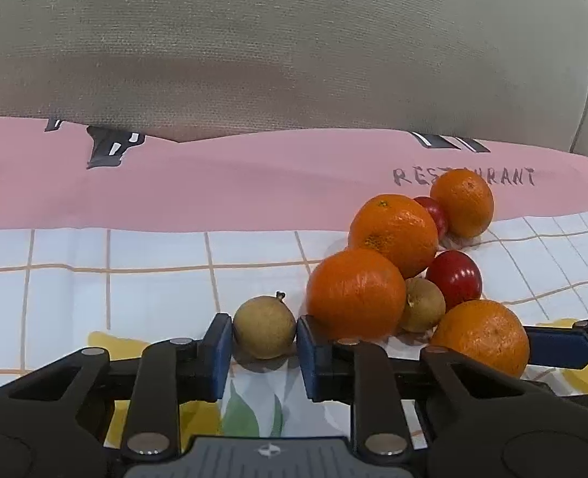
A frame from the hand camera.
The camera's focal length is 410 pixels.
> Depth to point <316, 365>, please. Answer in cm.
10.5 cm
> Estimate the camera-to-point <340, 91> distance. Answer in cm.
30.8 cm
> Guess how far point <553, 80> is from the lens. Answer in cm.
37.4 cm
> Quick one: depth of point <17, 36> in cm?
21.0 cm
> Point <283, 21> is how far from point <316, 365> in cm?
25.2 cm
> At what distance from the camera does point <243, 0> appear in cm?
25.2 cm
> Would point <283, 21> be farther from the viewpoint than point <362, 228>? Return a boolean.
true
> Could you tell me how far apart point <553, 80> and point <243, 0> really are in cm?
36.0 cm
